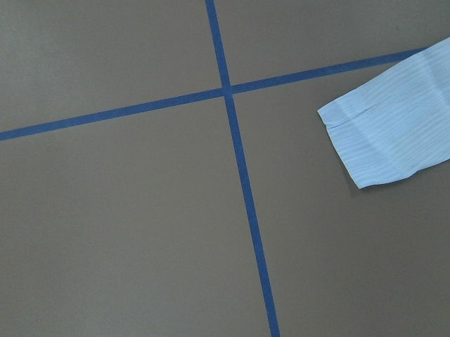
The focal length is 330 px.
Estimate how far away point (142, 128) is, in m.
0.378
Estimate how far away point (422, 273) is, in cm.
36.7
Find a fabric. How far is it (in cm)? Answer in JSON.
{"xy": [388, 128], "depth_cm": 36.7}
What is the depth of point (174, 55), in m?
0.379
